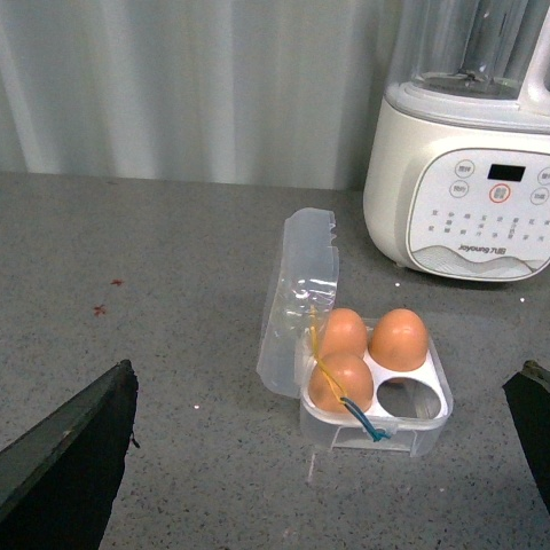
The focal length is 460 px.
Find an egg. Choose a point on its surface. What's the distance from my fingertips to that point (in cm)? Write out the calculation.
Where the fingertips would meet: at (321, 378), depth ≈ 10.2 cm
Egg: at (400, 338), depth ≈ 31.6 cm
Ahead = object depth − fingertip depth = 31.6 − 10.2 = 21.4 cm
Right of the fingertips ≈ 7.3 cm
Down from the fingertips ≈ 1.8 cm
Straight-line distance = √(ahead² + right² + down²) = √(21.4² + 7.3² + 1.8²) = 22.7 cm
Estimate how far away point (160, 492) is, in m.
0.271
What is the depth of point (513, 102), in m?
0.431
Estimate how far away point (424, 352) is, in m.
0.317
